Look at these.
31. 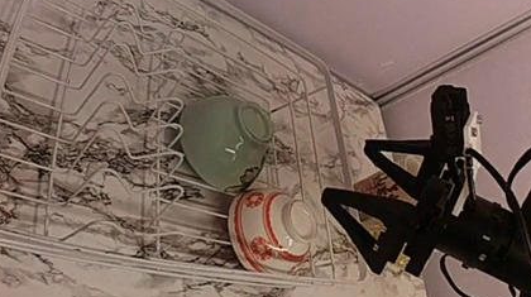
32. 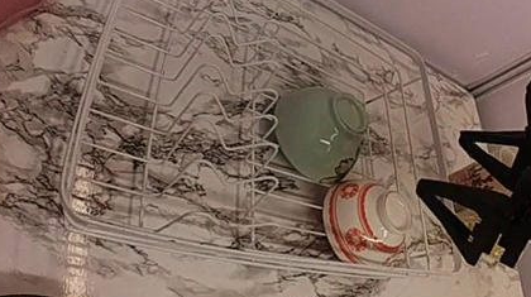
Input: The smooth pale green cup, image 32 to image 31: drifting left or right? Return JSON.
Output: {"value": "left"}
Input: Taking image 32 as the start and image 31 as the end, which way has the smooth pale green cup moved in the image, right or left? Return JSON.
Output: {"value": "left"}
